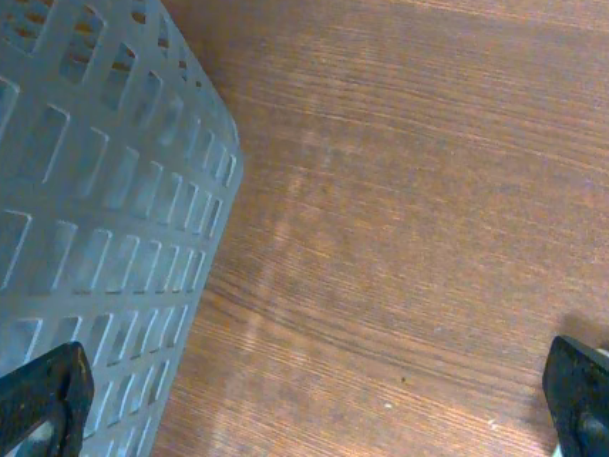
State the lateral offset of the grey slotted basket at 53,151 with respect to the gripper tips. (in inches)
Probably 3.6 inches left.

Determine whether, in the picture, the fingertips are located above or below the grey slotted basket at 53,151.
The fingertips appear below the grey slotted basket at 53,151 in the picture.

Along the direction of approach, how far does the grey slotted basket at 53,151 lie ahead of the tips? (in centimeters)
Something like 7.8 centimeters.

